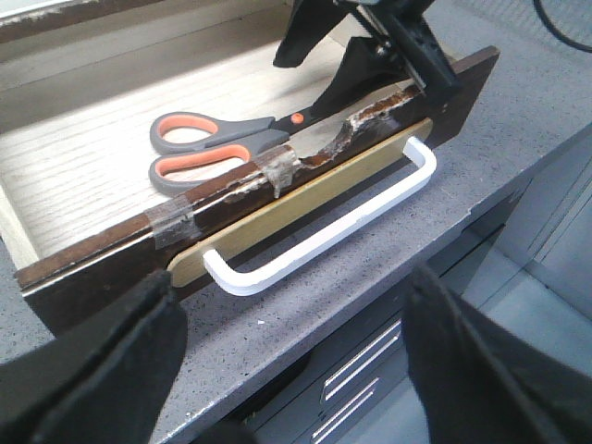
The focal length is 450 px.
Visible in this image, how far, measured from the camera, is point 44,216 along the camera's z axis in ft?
0.927

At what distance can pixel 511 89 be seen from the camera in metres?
0.598

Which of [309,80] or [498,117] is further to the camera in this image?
[498,117]

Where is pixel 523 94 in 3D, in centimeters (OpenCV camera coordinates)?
(29.2, -13.8, 59.0)

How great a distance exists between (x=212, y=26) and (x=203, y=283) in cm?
27.0

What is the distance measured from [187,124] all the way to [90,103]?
0.079 m

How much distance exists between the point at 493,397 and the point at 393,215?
1.257ft

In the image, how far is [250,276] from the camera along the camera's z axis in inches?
9.03

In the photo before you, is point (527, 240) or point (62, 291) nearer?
point (62, 291)

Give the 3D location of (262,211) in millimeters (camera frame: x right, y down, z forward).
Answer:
(-19, 5, 245)

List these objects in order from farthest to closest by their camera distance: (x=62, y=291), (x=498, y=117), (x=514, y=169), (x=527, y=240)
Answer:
1. (x=527, y=240)
2. (x=498, y=117)
3. (x=514, y=169)
4. (x=62, y=291)

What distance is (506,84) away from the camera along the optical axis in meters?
0.604

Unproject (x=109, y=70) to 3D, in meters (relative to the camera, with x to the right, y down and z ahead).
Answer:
(-0.152, -0.106, 0.372)

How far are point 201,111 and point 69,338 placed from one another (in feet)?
0.962

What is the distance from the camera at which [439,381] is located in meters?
0.093

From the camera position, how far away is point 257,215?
24.4 cm

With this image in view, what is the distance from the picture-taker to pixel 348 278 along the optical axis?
403mm

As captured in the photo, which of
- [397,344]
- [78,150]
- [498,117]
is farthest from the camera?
[397,344]

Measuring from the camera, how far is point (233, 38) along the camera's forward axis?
414 mm

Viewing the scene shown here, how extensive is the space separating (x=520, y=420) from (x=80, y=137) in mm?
329

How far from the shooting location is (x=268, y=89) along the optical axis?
37.6 centimetres

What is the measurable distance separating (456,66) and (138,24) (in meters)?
0.255

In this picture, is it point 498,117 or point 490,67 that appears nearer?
point 490,67
